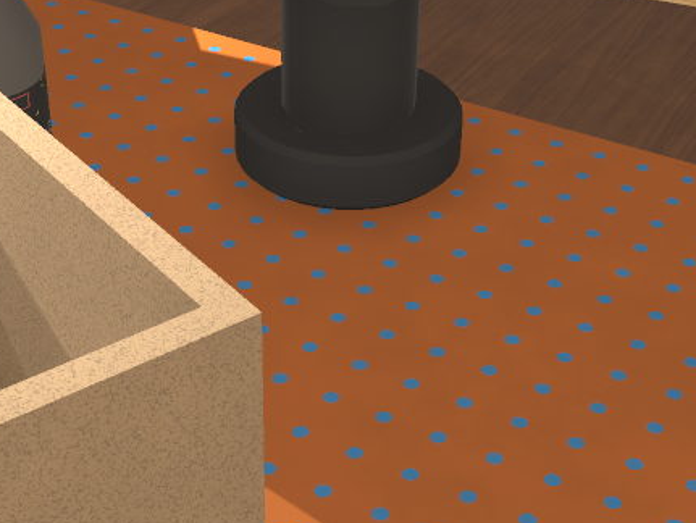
the spot at (541, 301) camera range ... 0.739 m.
the spot at (289, 191) depth (from camera) ... 0.806 m.
the spot at (335, 120) distance from lens ... 0.804 m.
larger camera distance the spot at (257, 489) or the spot at (296, 112) ... The spot at (296, 112).
depth to the spot at (42, 509) ... 0.422 m.
Euclidean the spot at (42, 509)–the spot at (335, 120) ... 0.419 m.
measured depth of the spot at (273, 431) ... 0.652 m.
